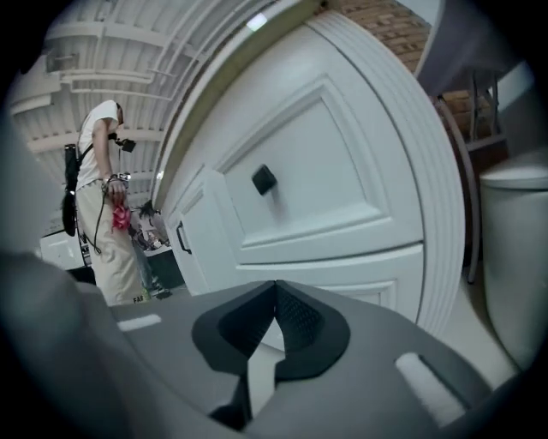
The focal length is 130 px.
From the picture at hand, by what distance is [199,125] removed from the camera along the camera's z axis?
0.221 metres

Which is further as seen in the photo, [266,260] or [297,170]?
[266,260]

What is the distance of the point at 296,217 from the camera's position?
15.4 centimetres

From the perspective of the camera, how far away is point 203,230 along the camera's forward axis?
308 mm

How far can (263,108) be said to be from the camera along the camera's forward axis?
0.453 feet

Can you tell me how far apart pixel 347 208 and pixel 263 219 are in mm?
110

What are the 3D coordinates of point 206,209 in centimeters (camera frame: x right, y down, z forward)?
(-15.3, -1.7, 27.1)

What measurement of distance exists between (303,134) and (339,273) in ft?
0.524

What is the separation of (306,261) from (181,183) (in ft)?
1.326

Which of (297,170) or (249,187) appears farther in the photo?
(249,187)

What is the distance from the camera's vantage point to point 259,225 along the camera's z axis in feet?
0.628

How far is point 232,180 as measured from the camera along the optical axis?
20.1 cm

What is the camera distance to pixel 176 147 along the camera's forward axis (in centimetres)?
25.6

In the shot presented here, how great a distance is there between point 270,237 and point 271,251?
0.020 metres

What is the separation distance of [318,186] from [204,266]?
0.407 m

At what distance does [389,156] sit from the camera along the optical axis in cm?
8.5

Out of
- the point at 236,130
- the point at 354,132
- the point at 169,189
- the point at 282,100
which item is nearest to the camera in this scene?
the point at 354,132

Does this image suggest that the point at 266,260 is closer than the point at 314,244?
No

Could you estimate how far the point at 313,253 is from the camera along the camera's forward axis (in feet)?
0.479

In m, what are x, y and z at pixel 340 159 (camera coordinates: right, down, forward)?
(0.063, -0.056, 0.111)

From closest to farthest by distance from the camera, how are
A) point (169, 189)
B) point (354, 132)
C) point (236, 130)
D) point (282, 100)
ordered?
point (354, 132), point (282, 100), point (236, 130), point (169, 189)

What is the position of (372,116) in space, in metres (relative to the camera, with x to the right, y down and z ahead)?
(0.088, -0.091, 0.082)

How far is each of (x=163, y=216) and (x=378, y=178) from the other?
0.864 metres
